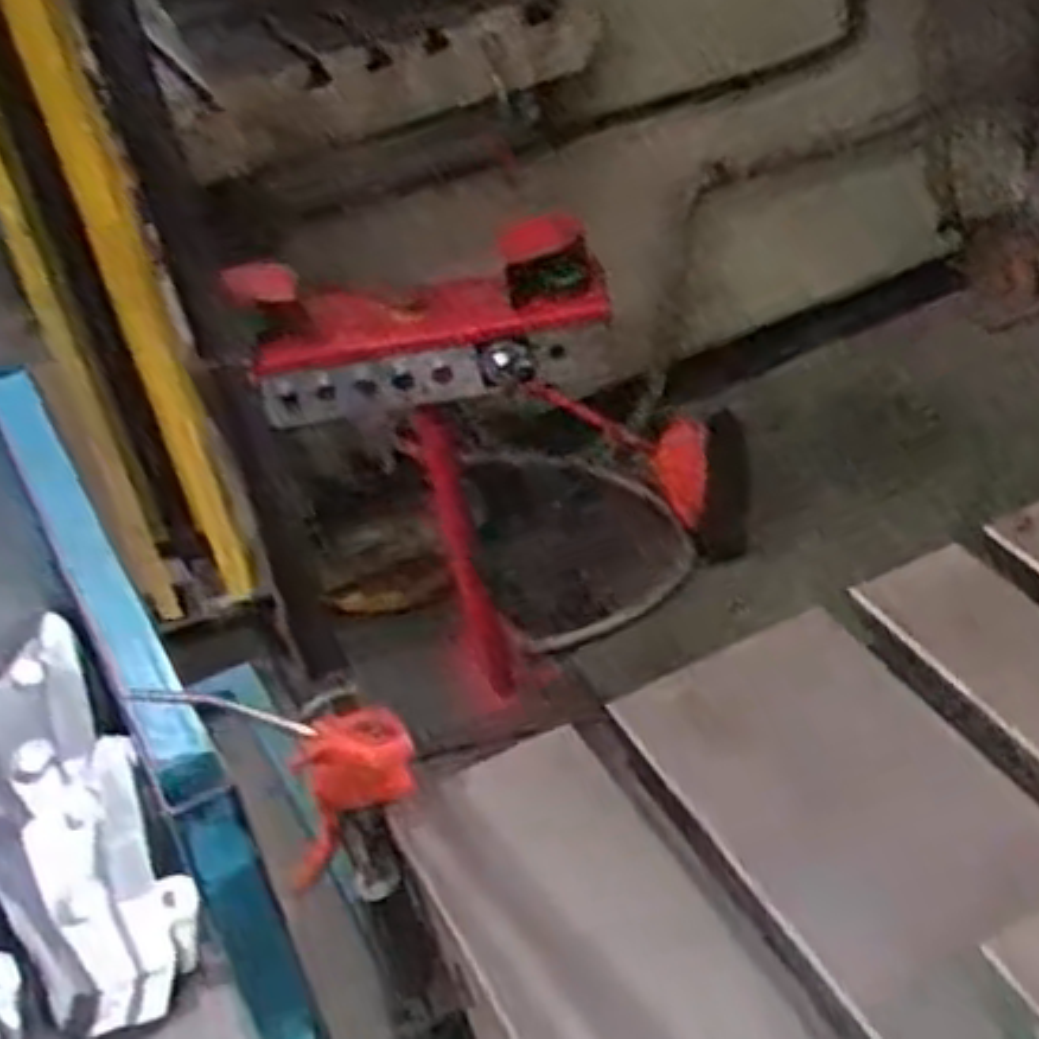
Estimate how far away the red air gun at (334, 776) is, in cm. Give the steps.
Endpoints: (136, 690), (309, 887)
Physical span ≈ 14.3 cm
Span in pixels = sqrt((309 - 136)^2 + (887 - 690)^2) = 262 px
Focal length ≈ 1530 px
Distance from the camera = focal length * physical span / span in pixels = 1530 * 14.3 / 262 = 83.5 cm
